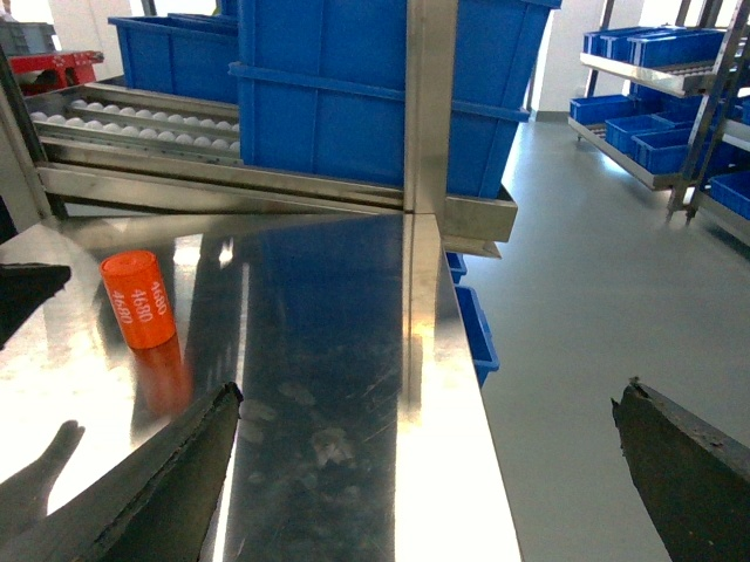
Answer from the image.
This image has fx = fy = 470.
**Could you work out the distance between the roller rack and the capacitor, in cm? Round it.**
Around 78 centimetres, point to point.

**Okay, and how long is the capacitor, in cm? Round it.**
Looks like 9 centimetres.

